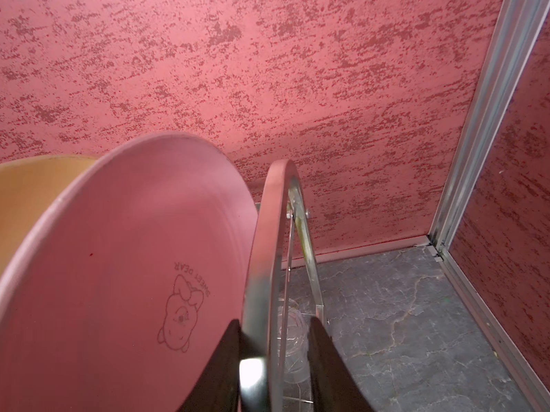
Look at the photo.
What's the depth of the point at (296,30) in this frame? Round it. Don't use digits. Answer: twenty-nine centimetres
The point at (194,168) — depth? Round it. Don't use digits. Answer: fourteen centimetres
How far from the camera would you say the point at (6,158) is? Round it. Don't use digits. Answer: thirty-seven centimetres
The point at (346,279) and the point at (498,31): which one is nearer to the camera? Answer: the point at (498,31)
Is the point at (444,296) further back in the scene than the point at (203,351)? Answer: yep
If you stretched a string from the point at (444,296) straight to the point at (498,31), how long would it be? Round it. Don't use digits. Answer: forty-one centimetres
